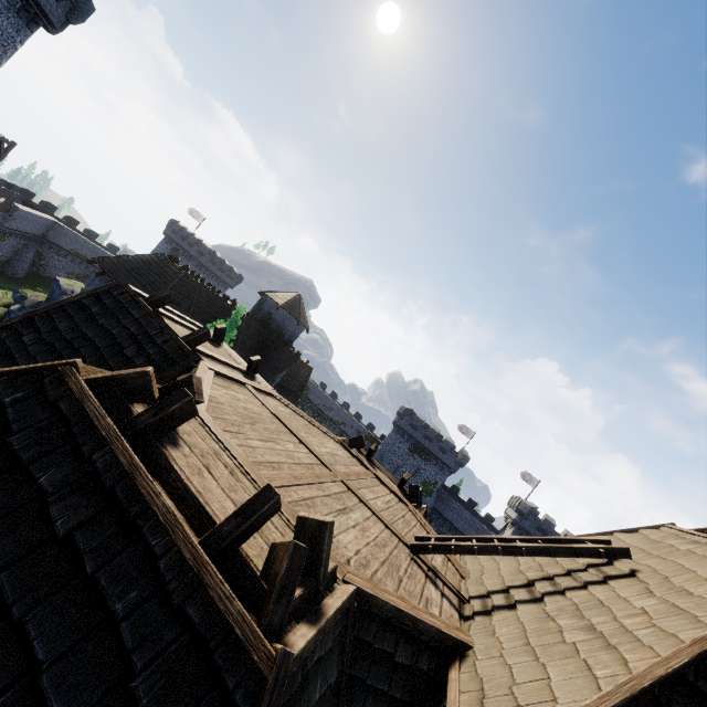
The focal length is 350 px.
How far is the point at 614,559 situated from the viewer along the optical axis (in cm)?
534

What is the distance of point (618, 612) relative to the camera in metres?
3.81

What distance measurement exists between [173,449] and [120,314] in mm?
5040

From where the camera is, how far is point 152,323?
273 inches

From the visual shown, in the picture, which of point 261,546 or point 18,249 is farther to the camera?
point 18,249

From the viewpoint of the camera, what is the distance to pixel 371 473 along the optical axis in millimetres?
9102

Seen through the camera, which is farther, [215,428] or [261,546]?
[215,428]

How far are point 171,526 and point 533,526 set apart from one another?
170 ft

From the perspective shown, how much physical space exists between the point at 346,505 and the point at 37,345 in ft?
20.0

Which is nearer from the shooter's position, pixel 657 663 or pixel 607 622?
pixel 657 663

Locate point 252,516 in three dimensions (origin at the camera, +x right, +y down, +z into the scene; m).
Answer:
(-0.73, 1.17, 2.54)

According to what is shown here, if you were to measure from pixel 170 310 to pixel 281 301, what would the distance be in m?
26.2

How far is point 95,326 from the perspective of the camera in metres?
6.73

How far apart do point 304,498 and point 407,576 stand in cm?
174

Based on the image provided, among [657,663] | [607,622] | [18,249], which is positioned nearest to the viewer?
[657,663]

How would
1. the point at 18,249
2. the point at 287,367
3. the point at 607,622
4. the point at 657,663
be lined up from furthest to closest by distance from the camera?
the point at 18,249
the point at 287,367
the point at 607,622
the point at 657,663

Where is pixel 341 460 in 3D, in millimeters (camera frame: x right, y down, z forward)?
(-265, 2434, 8070)

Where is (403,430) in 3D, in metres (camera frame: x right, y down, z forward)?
(7.38, 11.27, 51.88)

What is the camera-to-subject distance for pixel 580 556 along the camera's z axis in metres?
4.99

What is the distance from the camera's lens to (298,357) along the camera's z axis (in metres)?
33.3

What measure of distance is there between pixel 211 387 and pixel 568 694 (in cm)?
552

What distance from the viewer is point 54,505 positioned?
92.9 inches

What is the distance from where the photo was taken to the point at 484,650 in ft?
12.6
